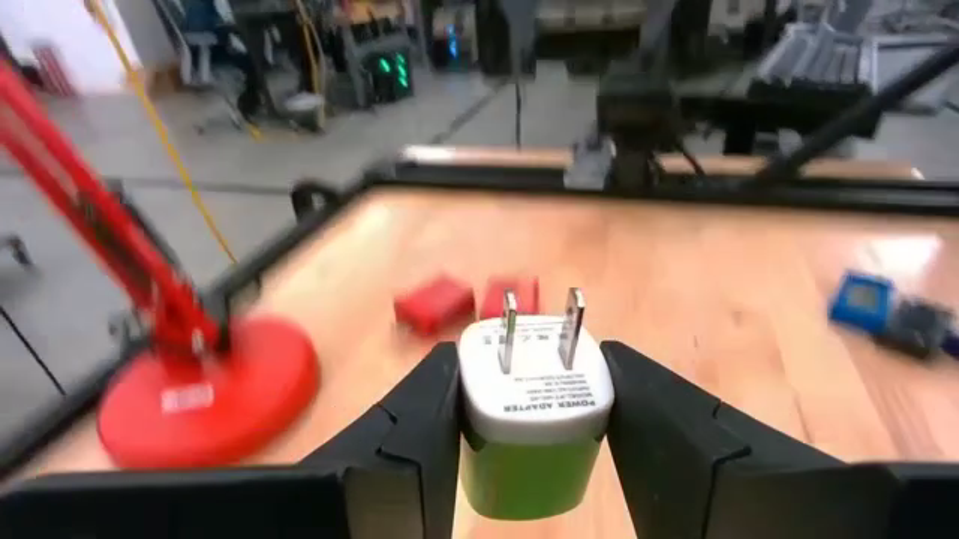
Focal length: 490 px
Query: What would the red plug block located at 438,304 measure tip to tip?
Result: Approximately 67 millimetres
Query: how far away is the blue block located at 860,307 from the camera in this shot
Result: Approximately 373 millimetres
